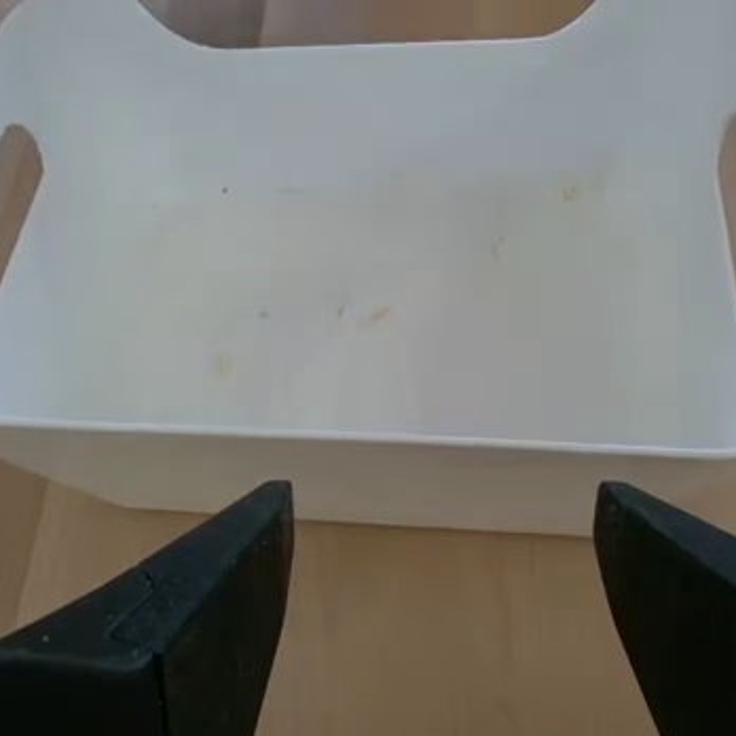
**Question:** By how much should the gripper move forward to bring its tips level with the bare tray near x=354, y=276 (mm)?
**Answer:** 133 millimetres

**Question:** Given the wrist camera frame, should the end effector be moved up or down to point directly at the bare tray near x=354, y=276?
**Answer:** Up

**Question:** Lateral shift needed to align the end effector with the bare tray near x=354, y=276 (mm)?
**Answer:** Left: 19 millimetres

